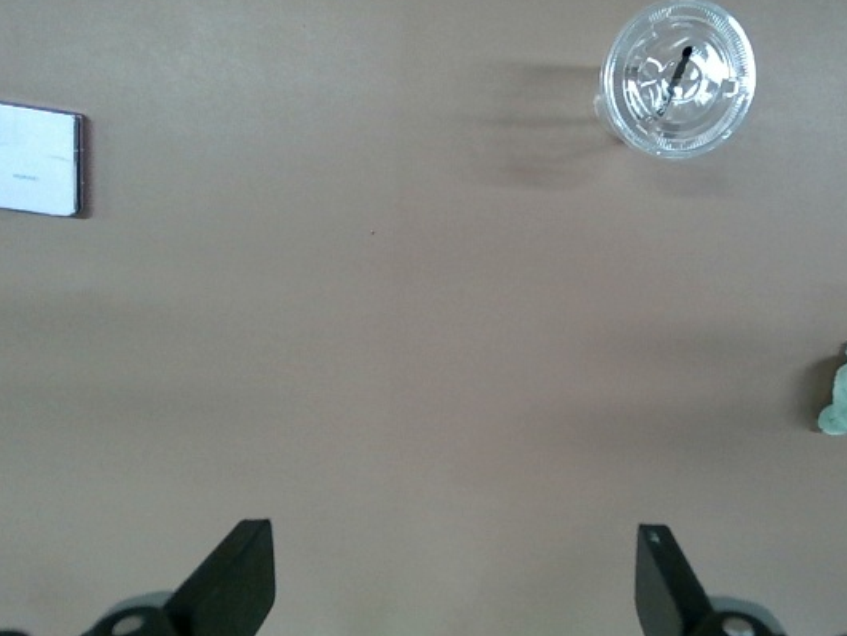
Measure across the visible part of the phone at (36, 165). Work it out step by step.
True size ~ 8.6 cm
Edges: (36, 107), (36, 213)
Apparent size = 213 - 107 = 106 px
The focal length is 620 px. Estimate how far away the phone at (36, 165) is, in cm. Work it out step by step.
Distance = focal length * true size / apparent size = 620 * 8.6 / 106 = 50.3 cm
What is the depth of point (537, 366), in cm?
58.5
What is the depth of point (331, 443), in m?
0.59
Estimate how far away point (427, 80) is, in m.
0.52
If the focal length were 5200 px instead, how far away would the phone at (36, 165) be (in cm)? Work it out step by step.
Distance = focal length * true size / apparent size = 5200 * 8.6 / 106 = 421.9 cm
